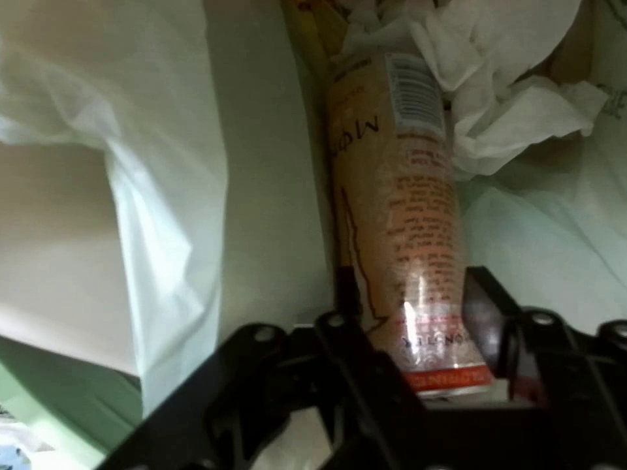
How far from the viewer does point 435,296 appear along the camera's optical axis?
143mm

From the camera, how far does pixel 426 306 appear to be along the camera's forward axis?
0.142m

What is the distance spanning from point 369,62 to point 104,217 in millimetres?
109

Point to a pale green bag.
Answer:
[172,248]

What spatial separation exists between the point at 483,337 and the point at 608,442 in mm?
72

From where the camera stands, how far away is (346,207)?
0.158 meters

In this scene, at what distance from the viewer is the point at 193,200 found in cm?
10.4

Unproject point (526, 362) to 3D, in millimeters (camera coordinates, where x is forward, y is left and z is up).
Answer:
(107, -48, -29)

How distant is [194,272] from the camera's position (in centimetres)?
10.8

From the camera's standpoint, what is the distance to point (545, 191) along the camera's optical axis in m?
0.211

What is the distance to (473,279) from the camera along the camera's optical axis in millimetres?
154

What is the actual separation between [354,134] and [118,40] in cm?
9.0

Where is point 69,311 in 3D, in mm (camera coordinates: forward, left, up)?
(103, 52, -16)

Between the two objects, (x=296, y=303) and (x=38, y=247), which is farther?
(x=296, y=303)

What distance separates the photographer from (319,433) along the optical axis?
0.133 m

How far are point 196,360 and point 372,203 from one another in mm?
72

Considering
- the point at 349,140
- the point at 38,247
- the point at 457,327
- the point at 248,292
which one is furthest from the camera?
the point at 349,140

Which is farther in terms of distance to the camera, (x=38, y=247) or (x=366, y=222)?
(x=366, y=222)

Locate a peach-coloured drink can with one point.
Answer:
(401, 215)
